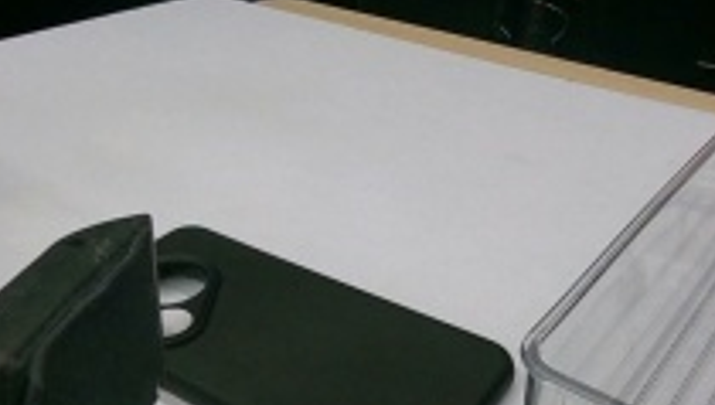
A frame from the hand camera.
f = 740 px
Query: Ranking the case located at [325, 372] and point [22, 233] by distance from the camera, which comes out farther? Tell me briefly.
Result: I'd go with point [22, 233].
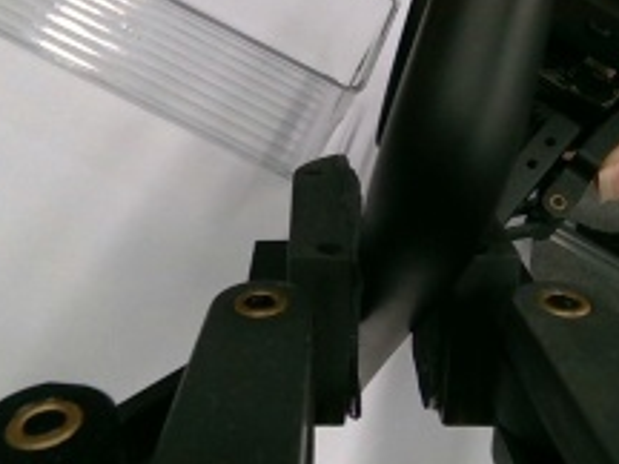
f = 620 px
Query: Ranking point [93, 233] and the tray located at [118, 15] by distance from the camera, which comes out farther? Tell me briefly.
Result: I'd go with the tray located at [118, 15].
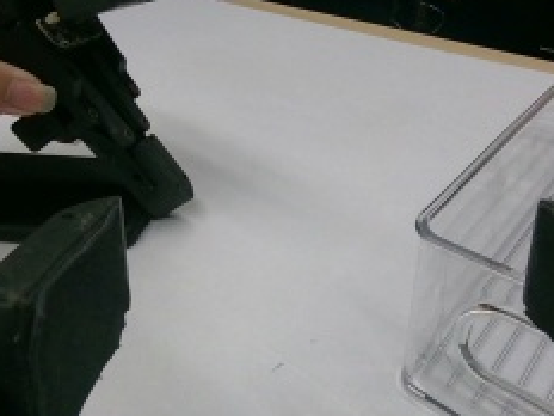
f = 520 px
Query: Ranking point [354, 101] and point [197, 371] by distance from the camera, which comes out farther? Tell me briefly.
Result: I'd go with point [354, 101].
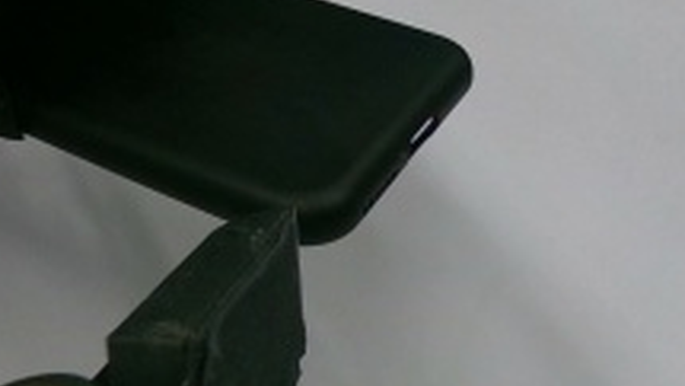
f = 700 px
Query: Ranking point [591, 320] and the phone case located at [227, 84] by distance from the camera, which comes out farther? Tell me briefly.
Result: I'd go with point [591, 320].
